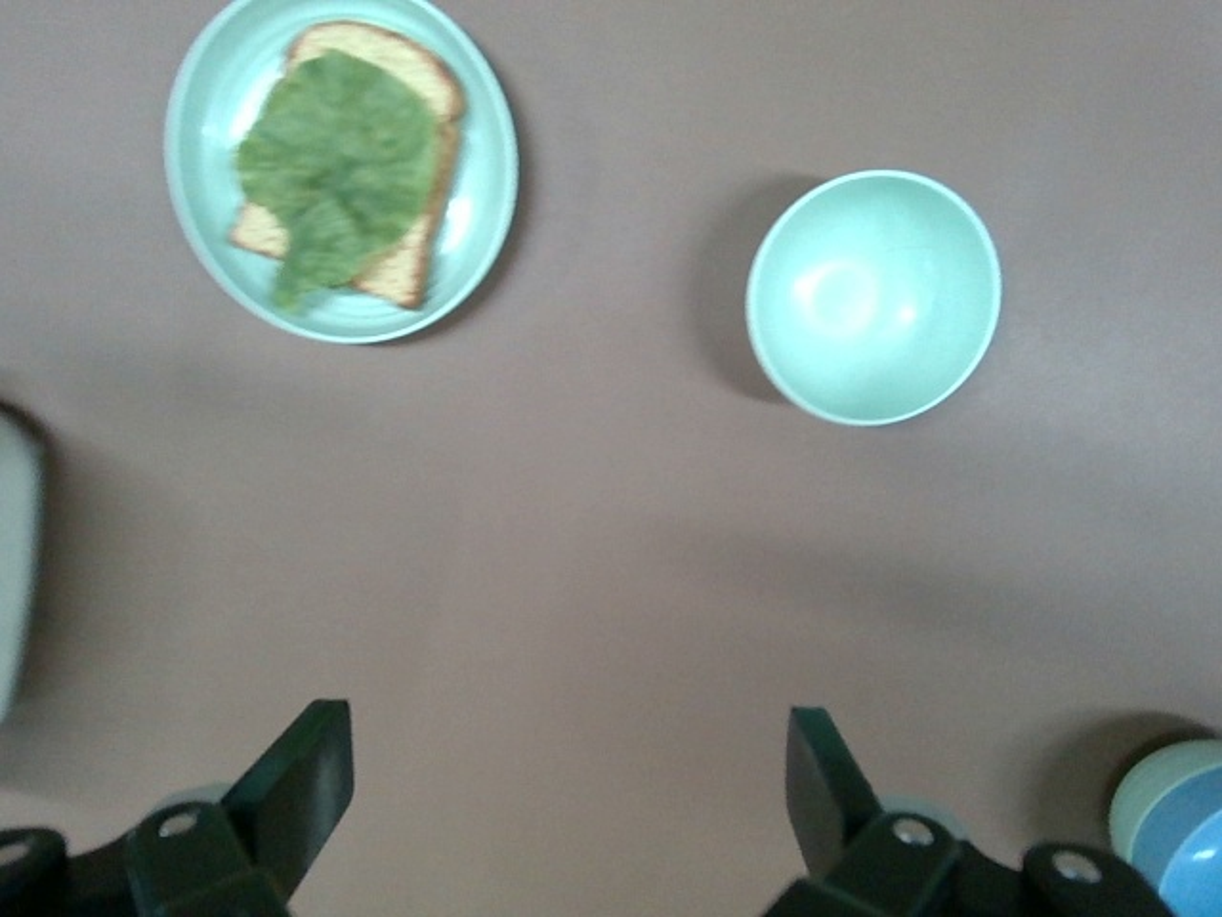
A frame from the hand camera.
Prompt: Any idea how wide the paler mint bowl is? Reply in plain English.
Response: The true width of the paler mint bowl is 138 millimetres.

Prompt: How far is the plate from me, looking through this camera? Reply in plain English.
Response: The depth of the plate is 418 millimetres.

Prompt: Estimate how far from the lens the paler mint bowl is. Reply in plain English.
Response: The camera is separated from the paler mint bowl by 440 millimetres.

